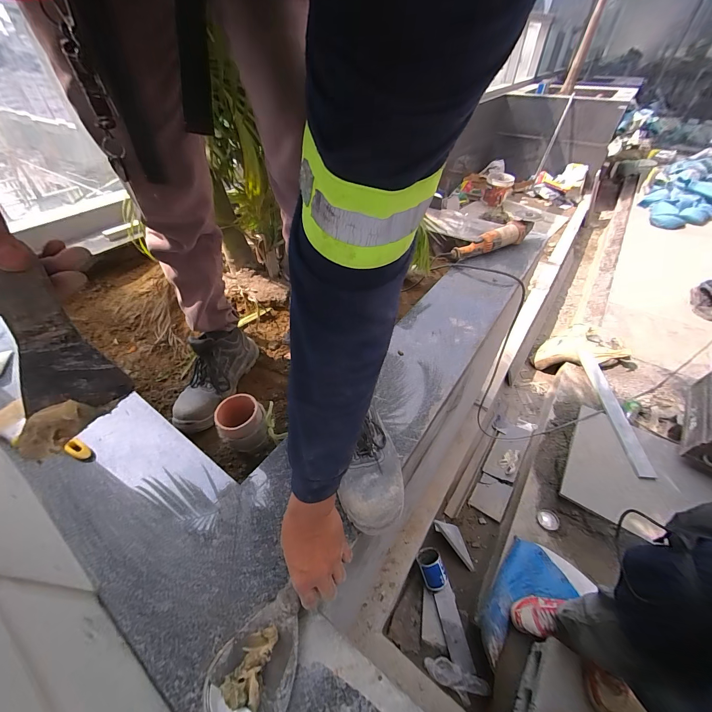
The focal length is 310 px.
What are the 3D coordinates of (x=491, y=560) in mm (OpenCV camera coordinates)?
(650, 976, 1482)

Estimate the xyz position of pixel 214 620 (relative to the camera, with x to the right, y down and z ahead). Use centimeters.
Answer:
(-18.9, 35.3, 41.3)

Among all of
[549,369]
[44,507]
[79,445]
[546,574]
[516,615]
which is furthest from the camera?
[549,369]

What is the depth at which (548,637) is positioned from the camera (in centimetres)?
107.7

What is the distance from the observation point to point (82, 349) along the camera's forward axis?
18.9 cm

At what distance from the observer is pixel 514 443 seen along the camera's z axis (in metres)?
1.893

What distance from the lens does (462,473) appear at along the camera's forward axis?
1.788 meters

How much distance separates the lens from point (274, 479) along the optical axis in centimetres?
54.4

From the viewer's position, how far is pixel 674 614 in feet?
1.749

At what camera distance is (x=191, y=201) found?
497mm

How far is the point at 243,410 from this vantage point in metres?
0.616

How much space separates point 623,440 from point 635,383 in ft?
2.174

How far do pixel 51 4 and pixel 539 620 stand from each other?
184.0cm

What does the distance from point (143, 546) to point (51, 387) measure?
1.465 ft

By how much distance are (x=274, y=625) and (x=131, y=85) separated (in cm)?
70.2

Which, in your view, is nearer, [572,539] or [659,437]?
[572,539]

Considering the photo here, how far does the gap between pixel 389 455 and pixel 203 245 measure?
515 millimetres

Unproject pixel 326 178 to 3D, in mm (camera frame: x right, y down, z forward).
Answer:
(-16, -96, 166)

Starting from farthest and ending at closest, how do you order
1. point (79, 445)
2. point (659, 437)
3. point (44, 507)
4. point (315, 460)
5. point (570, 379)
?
point (570, 379) > point (659, 437) > point (79, 445) > point (44, 507) > point (315, 460)

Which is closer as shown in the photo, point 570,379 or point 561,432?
point 561,432

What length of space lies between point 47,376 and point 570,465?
2.145 m

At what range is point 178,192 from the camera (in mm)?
480

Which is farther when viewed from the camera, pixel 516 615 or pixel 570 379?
pixel 570 379
